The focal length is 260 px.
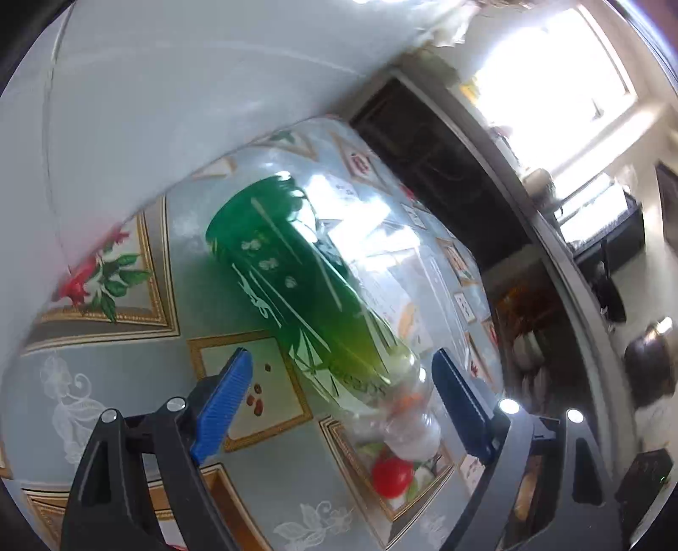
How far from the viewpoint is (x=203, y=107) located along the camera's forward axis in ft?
0.457

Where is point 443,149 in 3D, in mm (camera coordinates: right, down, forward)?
(548, -715, 1163)

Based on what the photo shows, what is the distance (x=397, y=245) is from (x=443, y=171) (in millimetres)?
1145

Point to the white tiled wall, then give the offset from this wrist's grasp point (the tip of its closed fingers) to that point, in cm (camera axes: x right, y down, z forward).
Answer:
(191, 85), offset (-9.2, -15.9, -2.4)

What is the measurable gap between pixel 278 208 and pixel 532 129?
1834 millimetres

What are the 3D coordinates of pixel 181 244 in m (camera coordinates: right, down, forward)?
(-0.108, -0.028, 0.153)

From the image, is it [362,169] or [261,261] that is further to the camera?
[362,169]

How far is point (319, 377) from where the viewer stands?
142 millimetres

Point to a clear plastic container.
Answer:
(407, 271)

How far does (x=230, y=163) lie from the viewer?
22.5cm

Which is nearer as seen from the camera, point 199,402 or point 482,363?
point 199,402

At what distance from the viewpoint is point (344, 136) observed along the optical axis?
1.600 ft

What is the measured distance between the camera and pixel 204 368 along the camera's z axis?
12.9 cm

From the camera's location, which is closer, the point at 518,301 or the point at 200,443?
the point at 200,443

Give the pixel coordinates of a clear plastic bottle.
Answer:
[297,271]

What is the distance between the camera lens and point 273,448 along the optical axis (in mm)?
132

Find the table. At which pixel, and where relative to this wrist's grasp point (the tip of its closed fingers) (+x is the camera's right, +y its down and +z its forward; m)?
[127, 373], offset (-0.110, 0.011, -0.034)

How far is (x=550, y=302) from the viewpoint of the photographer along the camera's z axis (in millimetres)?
997

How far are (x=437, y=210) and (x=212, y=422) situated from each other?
1.545m

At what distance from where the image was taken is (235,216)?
125mm

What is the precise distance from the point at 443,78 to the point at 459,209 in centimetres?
77.3
